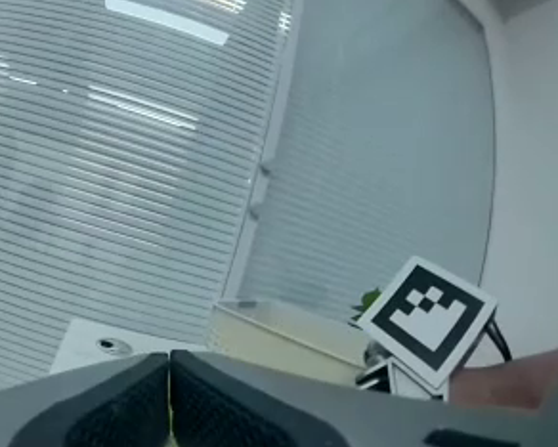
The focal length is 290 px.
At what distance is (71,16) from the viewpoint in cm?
46.7

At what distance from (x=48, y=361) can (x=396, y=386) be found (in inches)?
26.70

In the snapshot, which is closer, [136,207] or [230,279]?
[136,207]

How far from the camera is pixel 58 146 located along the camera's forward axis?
473 mm

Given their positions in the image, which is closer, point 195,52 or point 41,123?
point 41,123

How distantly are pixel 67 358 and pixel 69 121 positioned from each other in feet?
1.592

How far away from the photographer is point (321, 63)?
0.788 meters

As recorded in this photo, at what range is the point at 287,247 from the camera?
28.79 inches

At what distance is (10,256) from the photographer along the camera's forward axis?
426mm

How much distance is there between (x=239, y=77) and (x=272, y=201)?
31.6cm

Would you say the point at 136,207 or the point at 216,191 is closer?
the point at 136,207

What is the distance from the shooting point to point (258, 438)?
67 mm

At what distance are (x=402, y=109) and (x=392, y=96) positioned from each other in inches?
2.12

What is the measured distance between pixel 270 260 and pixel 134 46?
0.607 metres

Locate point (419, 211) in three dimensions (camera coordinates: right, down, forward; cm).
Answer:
(46.0, -3.9, 97.5)

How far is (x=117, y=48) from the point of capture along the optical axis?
1.727 ft

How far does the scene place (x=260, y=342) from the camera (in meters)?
0.363

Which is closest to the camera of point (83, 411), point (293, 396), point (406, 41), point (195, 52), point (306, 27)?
point (83, 411)

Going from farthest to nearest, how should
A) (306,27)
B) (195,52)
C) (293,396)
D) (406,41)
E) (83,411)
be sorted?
(406,41) → (306,27) → (195,52) → (293,396) → (83,411)

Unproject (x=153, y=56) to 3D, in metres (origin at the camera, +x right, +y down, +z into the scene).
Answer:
(-0.264, -0.396, 0.568)

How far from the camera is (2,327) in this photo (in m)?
0.413

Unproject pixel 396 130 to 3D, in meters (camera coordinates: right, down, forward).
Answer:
(0.378, -0.282, 0.923)

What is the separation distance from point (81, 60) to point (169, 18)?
244 millimetres
